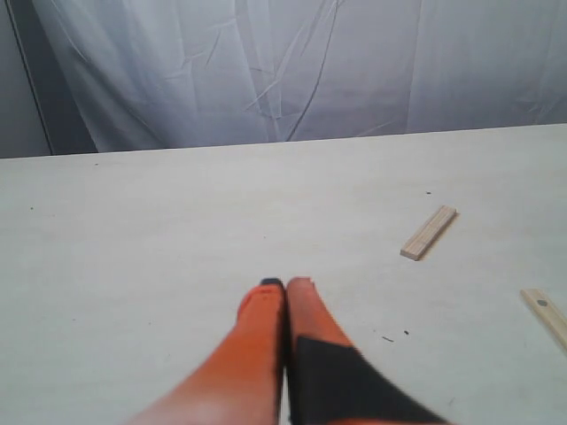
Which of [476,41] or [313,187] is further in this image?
[476,41]

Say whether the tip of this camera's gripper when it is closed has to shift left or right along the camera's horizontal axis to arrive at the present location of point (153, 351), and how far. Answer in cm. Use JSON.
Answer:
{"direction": "left", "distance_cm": 10.2}

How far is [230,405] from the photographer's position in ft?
0.205

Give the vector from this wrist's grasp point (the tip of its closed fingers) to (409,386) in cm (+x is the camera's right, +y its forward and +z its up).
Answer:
(8.9, 19.4, -10.6)

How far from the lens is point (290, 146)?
27.32 inches

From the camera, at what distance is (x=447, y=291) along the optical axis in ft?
1.305

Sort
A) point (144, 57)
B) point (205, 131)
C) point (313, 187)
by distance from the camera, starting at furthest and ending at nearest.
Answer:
point (205, 131) > point (144, 57) > point (313, 187)

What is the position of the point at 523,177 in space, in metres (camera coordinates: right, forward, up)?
(0.324, 0.592, 0.021)

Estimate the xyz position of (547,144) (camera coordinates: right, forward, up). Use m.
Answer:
(0.413, 0.688, 0.075)

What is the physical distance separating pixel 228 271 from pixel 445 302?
0.661ft

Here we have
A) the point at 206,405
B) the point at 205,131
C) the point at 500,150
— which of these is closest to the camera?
the point at 206,405

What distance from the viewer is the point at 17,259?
1.470 feet

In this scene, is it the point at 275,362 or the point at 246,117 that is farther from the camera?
the point at 246,117

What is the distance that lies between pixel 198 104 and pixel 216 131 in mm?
62

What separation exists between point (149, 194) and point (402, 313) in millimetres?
348

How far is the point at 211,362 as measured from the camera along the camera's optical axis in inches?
3.00

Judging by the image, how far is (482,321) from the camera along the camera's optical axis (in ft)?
1.201

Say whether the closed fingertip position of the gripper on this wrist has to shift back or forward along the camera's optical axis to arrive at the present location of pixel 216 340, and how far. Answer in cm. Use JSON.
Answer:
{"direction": "forward", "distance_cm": 23.2}

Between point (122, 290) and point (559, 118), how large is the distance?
888 millimetres

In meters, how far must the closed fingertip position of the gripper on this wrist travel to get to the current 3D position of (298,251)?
0.335

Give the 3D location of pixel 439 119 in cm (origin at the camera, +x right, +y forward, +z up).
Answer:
(31.2, 86.7, 14.6)

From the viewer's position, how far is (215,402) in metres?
0.063

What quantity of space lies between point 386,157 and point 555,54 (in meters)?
0.432

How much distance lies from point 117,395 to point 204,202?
26.8 centimetres

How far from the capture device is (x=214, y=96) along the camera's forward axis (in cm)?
80.8

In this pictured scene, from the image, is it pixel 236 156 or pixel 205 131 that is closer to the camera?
pixel 236 156

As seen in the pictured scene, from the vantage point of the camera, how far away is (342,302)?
388mm
